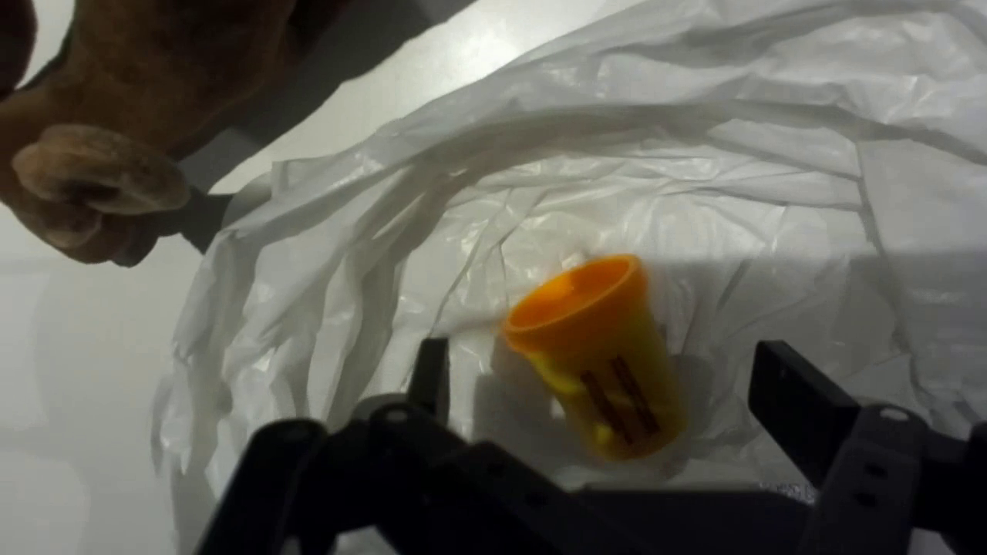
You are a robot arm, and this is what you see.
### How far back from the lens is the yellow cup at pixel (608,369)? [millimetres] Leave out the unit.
171

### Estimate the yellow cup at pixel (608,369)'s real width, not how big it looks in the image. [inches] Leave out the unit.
1.6

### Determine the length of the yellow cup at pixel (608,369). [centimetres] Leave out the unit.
6.6

